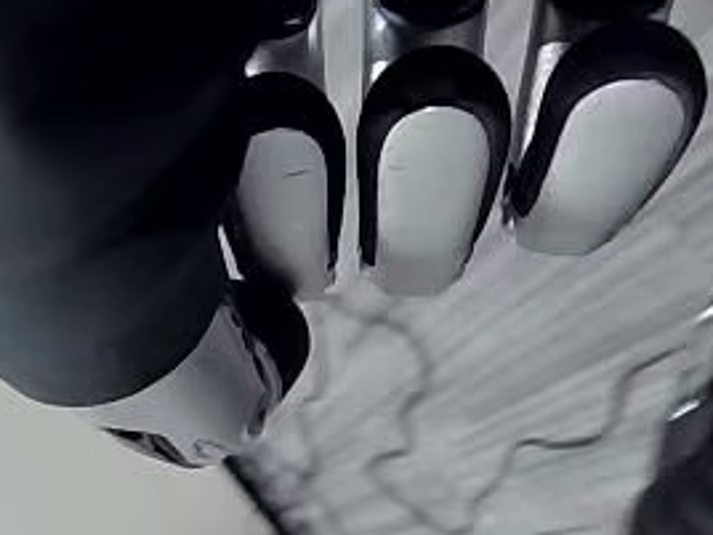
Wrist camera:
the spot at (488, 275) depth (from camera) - 98 centimeters
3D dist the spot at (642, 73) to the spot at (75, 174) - 8 centimeters
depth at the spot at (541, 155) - 12 centimeters
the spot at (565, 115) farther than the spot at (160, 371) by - 3 centimeters
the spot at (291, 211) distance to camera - 12 centimeters
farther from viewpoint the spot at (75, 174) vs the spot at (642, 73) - The spot at (642, 73)
